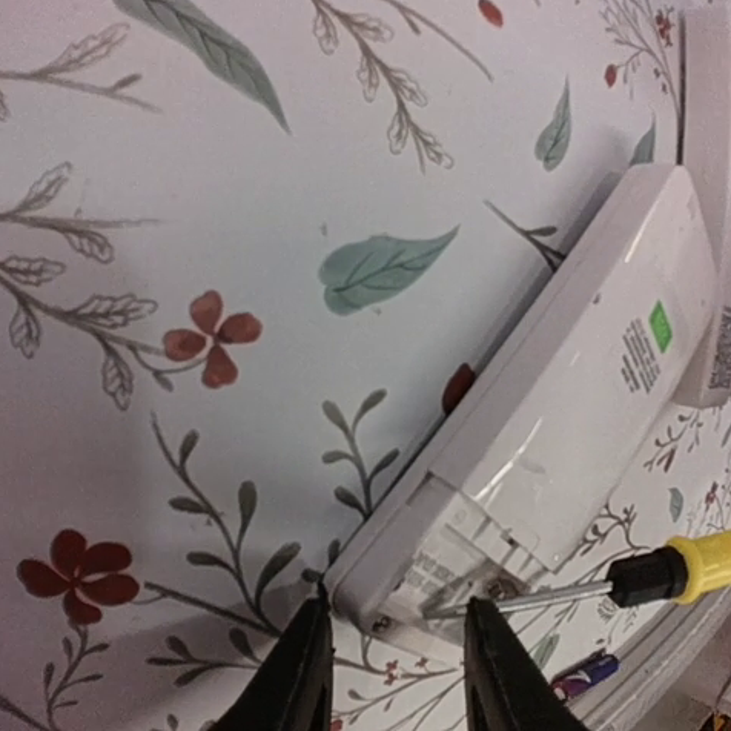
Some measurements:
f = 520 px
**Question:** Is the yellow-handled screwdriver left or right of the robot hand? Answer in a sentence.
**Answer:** The yellow-handled screwdriver lies to the gripper's right.

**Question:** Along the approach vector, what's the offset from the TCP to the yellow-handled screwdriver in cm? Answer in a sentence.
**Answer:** The forward distance from the fingertips along the approach axis to the yellow-handled screwdriver is 1.6 cm.

